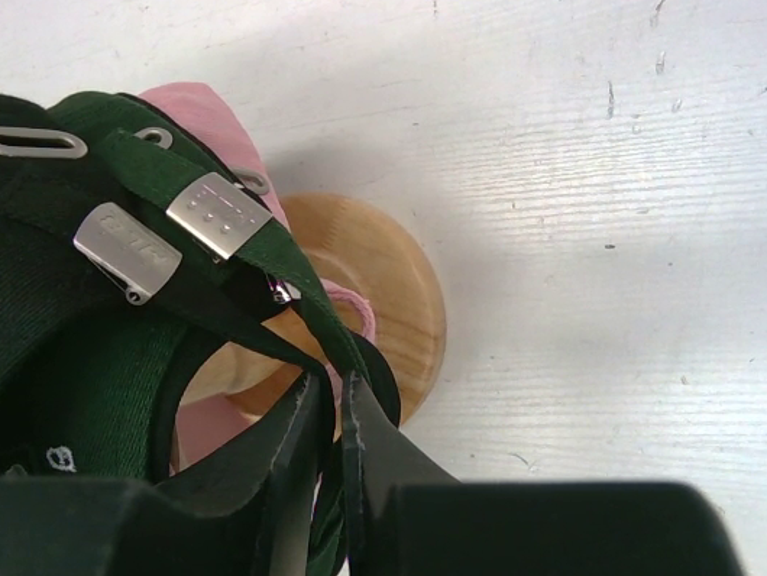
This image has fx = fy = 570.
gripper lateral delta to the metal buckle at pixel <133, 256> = 4 centimetres to the left
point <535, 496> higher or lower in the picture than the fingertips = lower
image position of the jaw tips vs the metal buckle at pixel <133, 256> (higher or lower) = lower
